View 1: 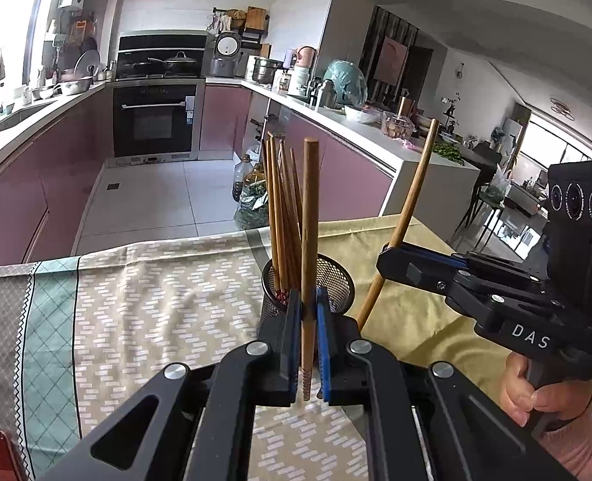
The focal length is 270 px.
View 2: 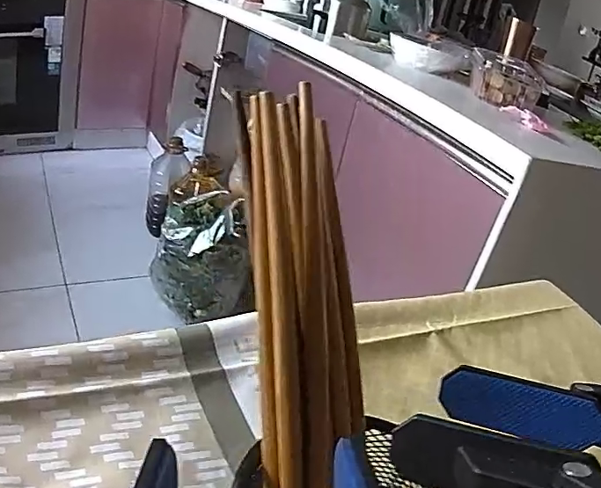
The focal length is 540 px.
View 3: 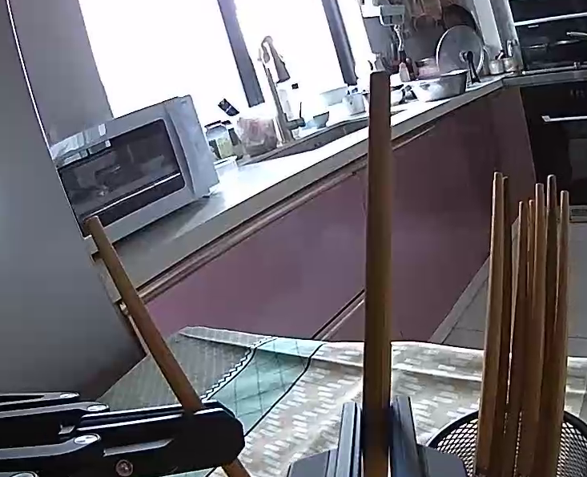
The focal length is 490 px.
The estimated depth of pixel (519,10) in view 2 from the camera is 3.82 m.
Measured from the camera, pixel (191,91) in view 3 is 1.75 m away.
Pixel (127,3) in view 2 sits 2.04 m from the camera.
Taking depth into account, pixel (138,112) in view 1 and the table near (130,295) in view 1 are 2.20 m apart.
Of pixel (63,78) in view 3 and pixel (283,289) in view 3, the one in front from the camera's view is pixel (283,289) in view 3.
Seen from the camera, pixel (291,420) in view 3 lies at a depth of 0.42 m.
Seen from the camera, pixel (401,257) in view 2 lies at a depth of 0.96 m.
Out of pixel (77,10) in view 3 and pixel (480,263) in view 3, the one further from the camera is pixel (480,263) in view 3.
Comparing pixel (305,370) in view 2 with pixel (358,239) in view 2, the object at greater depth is pixel (358,239) in view 2.
